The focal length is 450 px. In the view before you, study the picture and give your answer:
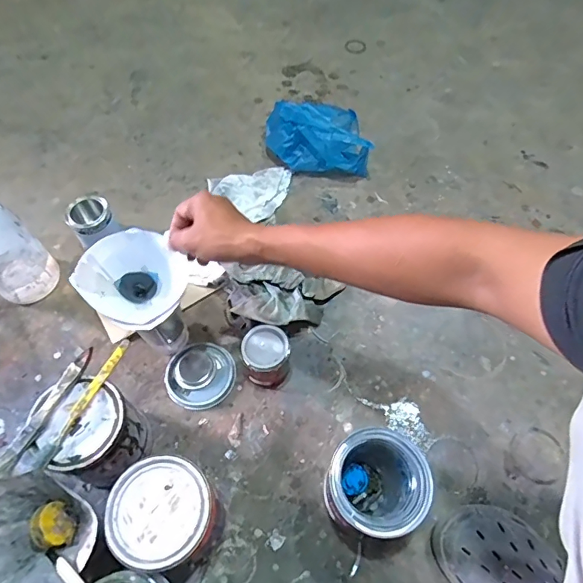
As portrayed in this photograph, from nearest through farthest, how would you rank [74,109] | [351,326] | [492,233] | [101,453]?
[492,233] < [101,453] < [351,326] < [74,109]

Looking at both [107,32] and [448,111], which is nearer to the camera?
[448,111]

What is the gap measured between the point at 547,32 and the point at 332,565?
132.0 centimetres

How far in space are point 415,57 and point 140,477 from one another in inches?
41.91

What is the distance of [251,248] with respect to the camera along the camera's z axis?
0.471 meters

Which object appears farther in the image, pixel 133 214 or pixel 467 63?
pixel 467 63

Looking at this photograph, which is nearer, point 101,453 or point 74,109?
point 101,453

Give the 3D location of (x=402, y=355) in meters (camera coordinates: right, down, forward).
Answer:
(0.170, 0.098, 0.686)

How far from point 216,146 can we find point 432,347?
574mm

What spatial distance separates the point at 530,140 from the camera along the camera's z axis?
94.2 centimetres

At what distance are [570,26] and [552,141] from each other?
40.1 centimetres

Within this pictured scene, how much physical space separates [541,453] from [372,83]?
2.700ft

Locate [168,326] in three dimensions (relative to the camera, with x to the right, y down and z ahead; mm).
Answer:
(-177, 51, 647)

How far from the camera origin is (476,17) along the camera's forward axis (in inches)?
45.29

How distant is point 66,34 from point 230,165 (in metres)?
0.602

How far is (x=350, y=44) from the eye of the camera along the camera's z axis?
3.618ft

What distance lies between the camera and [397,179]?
2.840 feet

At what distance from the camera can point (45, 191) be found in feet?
2.735

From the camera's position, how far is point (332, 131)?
0.793 meters

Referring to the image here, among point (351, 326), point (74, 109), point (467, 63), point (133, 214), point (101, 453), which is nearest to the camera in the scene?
point (101, 453)

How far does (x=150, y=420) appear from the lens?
633mm

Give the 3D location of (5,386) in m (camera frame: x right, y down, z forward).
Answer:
(-0.421, 0.139, 0.656)

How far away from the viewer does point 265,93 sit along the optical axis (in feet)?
3.295
